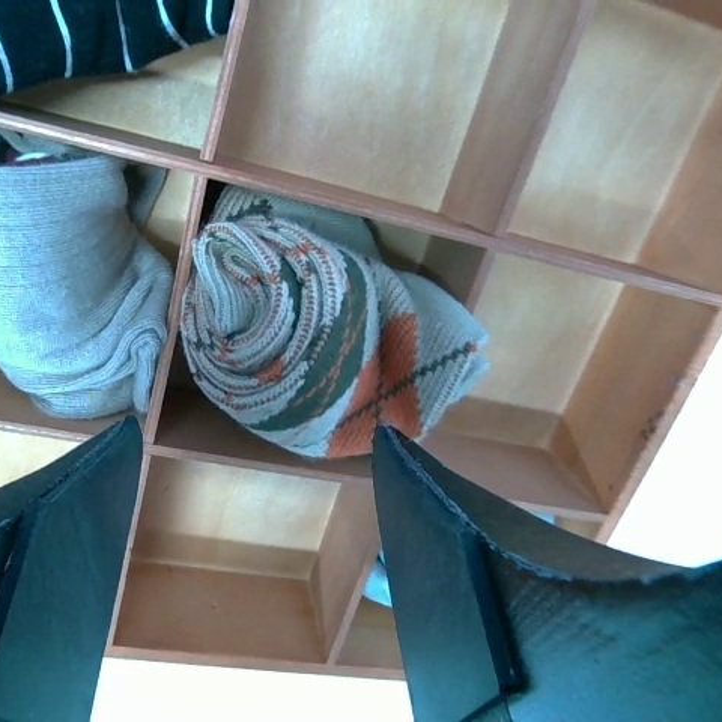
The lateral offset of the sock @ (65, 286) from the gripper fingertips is 2.0 inches left.
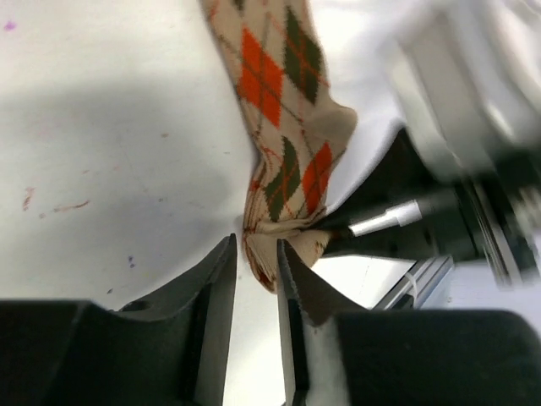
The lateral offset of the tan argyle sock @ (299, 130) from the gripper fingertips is 1.0 inches right.
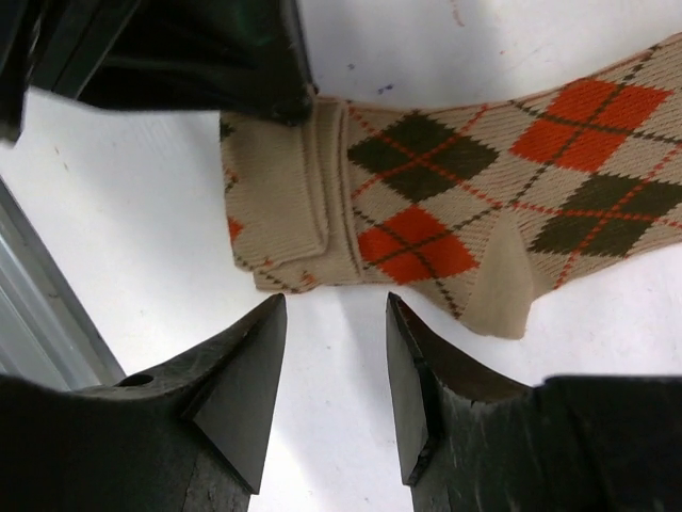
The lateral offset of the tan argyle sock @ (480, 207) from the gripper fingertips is 2.2 inches right.
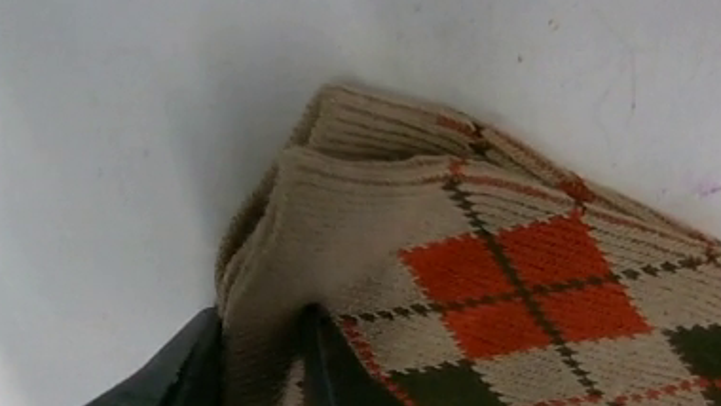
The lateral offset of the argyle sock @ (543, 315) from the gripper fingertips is 2.1 inches right.
